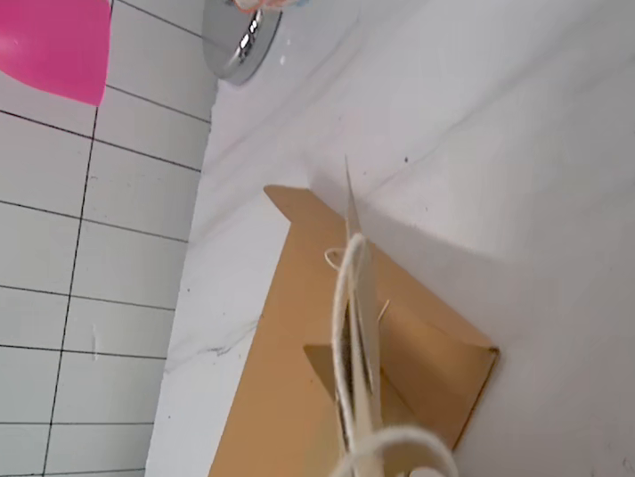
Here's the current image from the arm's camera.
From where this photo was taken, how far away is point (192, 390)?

Around 623 mm.

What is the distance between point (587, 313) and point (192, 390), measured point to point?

Around 461 mm.

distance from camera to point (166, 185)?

Around 759 mm.

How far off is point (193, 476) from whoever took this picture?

Around 588 mm.

